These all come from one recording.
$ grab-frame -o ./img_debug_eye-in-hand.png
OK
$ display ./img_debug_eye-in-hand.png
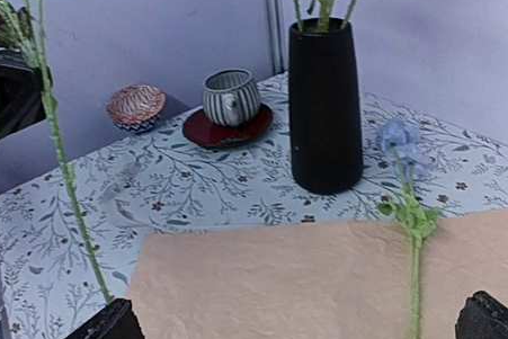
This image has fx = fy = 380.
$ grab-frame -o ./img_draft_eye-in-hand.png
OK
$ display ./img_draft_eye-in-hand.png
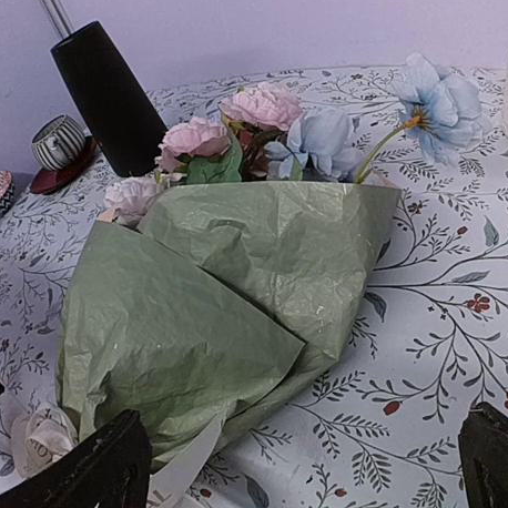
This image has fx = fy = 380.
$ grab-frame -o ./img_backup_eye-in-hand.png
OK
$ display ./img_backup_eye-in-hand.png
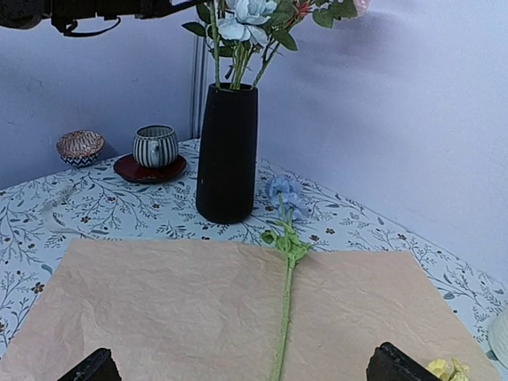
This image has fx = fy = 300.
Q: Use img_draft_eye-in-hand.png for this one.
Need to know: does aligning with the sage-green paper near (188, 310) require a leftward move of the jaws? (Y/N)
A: Y
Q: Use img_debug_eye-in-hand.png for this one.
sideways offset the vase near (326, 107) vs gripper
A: 0.036 metres right
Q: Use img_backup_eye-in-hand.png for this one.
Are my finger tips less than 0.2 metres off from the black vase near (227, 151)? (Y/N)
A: N
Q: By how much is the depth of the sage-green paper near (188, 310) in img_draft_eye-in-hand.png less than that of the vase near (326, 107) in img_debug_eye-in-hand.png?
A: 0.233 metres
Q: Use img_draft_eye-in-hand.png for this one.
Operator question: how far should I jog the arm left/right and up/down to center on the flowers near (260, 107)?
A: 0.029 metres left, 0.063 metres up
